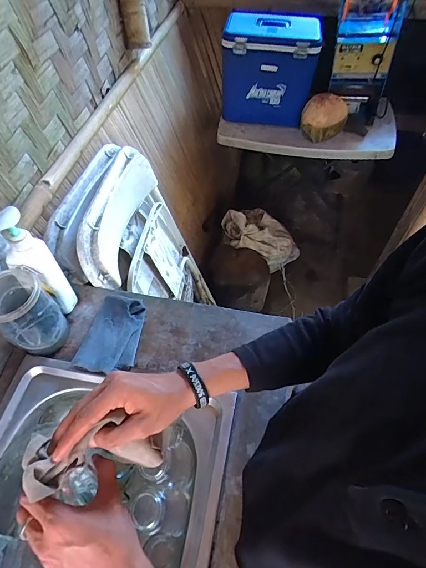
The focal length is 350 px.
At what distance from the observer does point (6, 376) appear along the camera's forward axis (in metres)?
0.634

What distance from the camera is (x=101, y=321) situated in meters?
0.672

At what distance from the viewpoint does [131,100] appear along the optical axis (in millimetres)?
1143

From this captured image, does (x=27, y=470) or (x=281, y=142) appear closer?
(x=27, y=470)

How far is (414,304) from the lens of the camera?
257 millimetres

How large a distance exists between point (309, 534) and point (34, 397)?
1.775 feet

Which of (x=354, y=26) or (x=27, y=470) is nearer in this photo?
(x=27, y=470)

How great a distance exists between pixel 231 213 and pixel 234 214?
0.027 metres

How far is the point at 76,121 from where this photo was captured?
0.926 meters

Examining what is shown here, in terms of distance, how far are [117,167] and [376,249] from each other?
1490 mm

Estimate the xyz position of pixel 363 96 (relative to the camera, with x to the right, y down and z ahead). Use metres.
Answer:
(0.604, -0.756, 1.398)

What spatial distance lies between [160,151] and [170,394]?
1.137 meters

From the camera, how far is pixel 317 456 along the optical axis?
266mm

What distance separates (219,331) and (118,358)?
193 millimetres

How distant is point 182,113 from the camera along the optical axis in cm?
151.2

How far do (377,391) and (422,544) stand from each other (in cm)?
8.6

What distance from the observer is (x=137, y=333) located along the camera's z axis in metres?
0.666

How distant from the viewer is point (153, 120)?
1290 millimetres

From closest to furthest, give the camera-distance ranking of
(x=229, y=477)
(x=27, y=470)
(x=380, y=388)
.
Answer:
(x=380, y=388) < (x=27, y=470) < (x=229, y=477)

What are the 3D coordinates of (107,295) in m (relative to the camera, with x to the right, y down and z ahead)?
(-0.222, 0.024, 0.728)

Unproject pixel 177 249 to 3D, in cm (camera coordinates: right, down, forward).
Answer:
(-11.8, -11.4, 116.3)

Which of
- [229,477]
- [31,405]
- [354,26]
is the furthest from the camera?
[354,26]

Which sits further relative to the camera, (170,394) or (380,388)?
(170,394)
